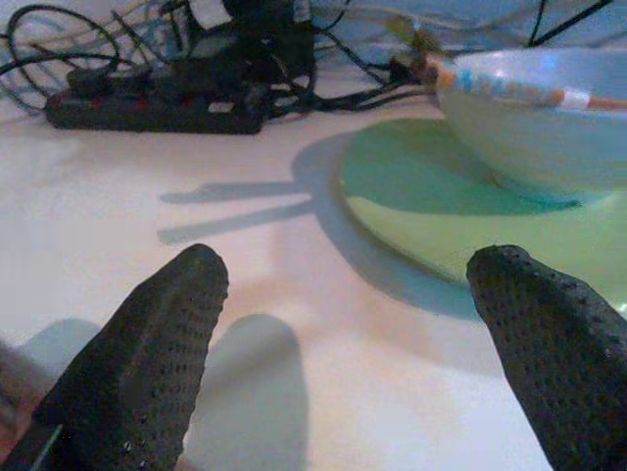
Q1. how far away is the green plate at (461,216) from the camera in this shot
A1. Maybe 22.7 cm.

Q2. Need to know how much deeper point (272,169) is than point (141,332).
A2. Depth difference is 24.4 cm.

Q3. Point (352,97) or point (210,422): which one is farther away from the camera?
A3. Point (352,97), by depth.

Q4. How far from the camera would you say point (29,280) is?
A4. It's about 21.6 cm away.

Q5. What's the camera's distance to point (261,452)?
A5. 13.3 cm.

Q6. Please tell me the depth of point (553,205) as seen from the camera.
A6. Estimated at 23.1 cm.

